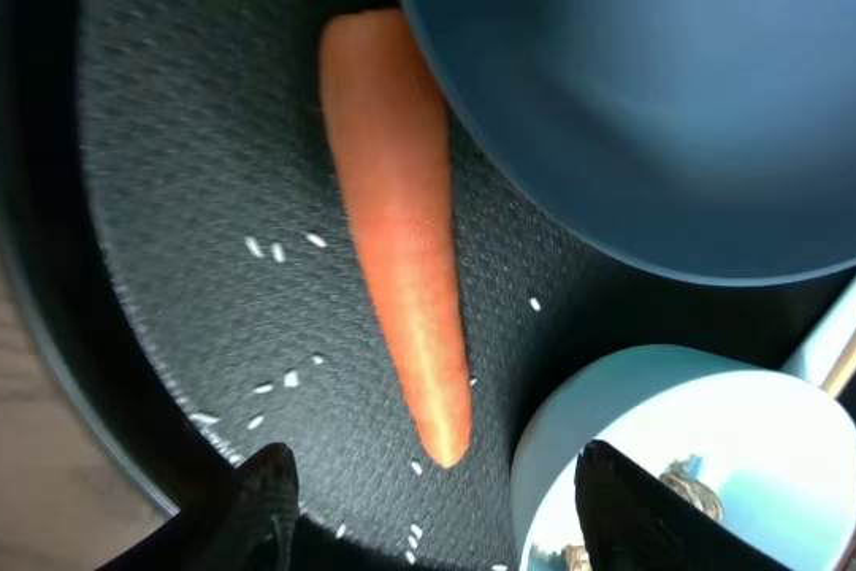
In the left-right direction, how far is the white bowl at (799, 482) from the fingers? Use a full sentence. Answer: Centering the tool tip on the white bowl at (799, 482) calls for a sideways translation of 131 mm right.
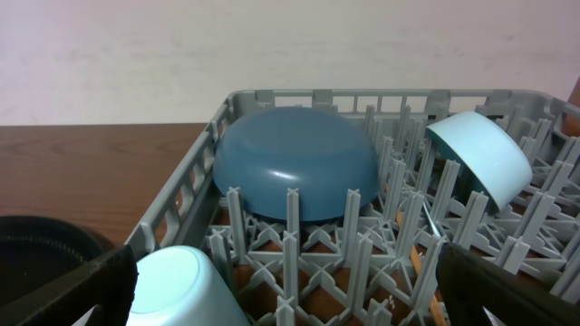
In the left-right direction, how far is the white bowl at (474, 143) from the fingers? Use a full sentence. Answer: Centering the tool tip on the white bowl at (474, 143) calls for a sideways translation of 183 mm right.
